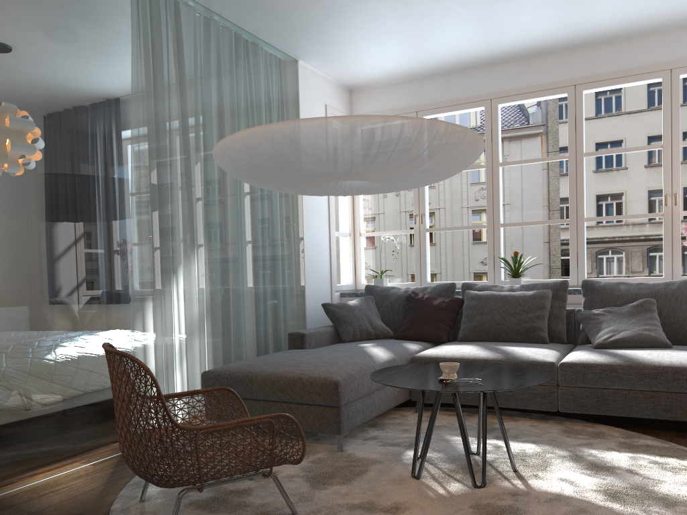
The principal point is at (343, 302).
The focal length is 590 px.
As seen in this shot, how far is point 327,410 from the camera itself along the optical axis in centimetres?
323

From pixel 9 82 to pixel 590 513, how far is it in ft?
10.3

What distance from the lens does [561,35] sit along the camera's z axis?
15.2 ft

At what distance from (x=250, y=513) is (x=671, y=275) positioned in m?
3.83

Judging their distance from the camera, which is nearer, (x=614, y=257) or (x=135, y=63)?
(x=135, y=63)

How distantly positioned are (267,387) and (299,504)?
3.33 feet

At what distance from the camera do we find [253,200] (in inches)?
174

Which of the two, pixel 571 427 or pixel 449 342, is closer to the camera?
pixel 571 427

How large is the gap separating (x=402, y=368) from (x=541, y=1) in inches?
110

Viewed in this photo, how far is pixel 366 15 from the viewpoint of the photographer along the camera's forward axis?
4.18 m

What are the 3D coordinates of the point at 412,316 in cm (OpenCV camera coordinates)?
(55, 12, 473)

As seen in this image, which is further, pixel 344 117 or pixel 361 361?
pixel 361 361

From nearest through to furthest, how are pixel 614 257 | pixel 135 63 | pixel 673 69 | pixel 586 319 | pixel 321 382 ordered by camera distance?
pixel 321 382 → pixel 135 63 → pixel 586 319 → pixel 673 69 → pixel 614 257

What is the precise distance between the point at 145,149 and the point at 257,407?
5.42ft

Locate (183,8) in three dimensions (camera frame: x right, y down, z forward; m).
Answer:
(-1.02, -1.88, 3.79)

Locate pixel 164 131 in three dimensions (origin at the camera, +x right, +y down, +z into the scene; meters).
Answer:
(-1.10, -1.05, 3.63)

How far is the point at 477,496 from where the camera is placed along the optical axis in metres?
2.50

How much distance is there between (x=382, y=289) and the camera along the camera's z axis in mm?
5125

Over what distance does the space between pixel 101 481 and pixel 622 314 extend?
336 centimetres

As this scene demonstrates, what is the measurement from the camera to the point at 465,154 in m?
2.95

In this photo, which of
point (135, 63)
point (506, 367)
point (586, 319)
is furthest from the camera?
point (586, 319)

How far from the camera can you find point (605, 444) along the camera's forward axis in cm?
318

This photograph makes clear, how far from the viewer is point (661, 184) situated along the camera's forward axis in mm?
52108
